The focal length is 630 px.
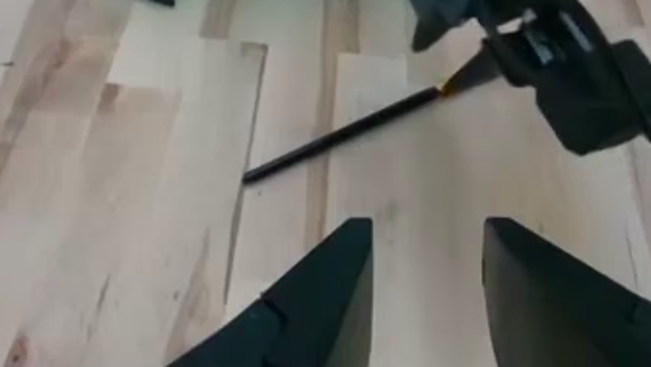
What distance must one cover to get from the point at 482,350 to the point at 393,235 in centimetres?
7.1

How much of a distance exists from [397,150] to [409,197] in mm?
31

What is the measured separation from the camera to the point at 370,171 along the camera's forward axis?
1.144 ft

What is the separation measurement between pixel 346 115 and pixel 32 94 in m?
0.176

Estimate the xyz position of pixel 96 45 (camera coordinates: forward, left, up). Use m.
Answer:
(0.380, 0.136, 0.083)

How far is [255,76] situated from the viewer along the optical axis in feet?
1.238

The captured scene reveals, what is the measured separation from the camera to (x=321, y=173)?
1.133ft

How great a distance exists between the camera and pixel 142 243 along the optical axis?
317 mm

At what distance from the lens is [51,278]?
0.998ft

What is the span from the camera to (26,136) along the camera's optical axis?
343 mm

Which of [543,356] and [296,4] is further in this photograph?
[296,4]

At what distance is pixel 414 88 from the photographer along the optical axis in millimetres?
383

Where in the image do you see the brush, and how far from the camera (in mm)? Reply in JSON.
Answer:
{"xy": [352, 131], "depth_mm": 359}

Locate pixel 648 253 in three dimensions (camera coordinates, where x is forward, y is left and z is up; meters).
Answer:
(0.335, -0.177, -0.039)

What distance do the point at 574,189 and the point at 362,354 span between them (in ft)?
0.980

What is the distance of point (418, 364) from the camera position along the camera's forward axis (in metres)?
0.296

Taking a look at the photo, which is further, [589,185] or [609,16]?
[609,16]

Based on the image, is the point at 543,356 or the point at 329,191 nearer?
the point at 543,356
